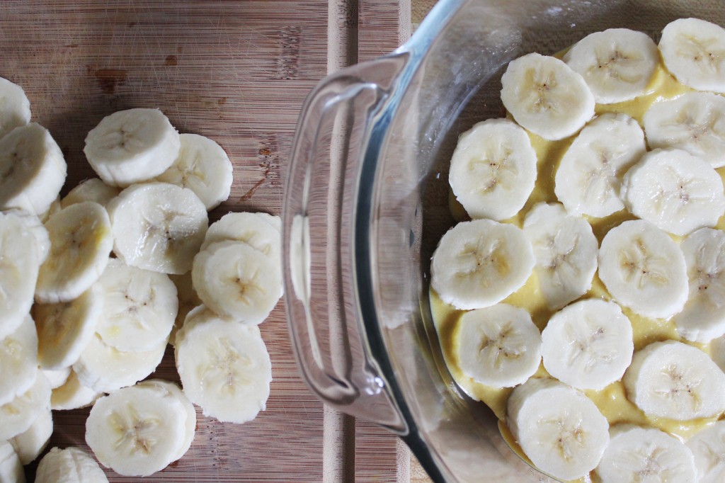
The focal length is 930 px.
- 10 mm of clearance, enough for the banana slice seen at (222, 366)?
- no
